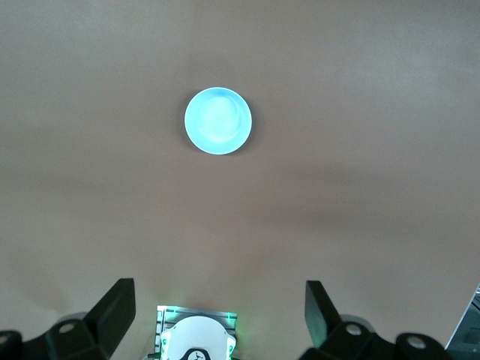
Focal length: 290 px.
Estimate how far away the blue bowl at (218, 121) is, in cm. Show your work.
Physical size: about 12.3 cm
Edge pixels: (184, 121), (252, 121)
Size in the image = 252 - 184 = 68 px
Distance = focal length * physical size / size in the image = 290 * 12.3 / 68 = 52.5 cm
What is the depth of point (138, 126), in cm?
56.1
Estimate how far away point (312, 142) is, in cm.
58.1
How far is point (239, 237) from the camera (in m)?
0.645
